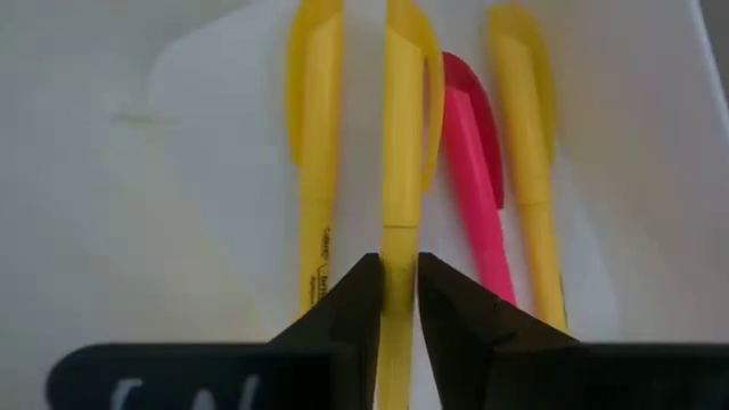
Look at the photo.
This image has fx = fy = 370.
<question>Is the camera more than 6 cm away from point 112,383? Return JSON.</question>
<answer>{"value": false}</answer>
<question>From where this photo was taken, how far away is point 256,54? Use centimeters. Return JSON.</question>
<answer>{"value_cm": 11.2}</answer>
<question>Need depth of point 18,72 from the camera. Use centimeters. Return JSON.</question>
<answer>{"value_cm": 10.9}</answer>
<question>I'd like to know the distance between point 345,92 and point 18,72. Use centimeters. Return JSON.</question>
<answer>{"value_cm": 9.8}</answer>
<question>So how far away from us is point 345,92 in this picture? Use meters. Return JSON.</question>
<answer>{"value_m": 0.116}</answer>
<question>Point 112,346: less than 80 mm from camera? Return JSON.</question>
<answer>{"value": true}</answer>
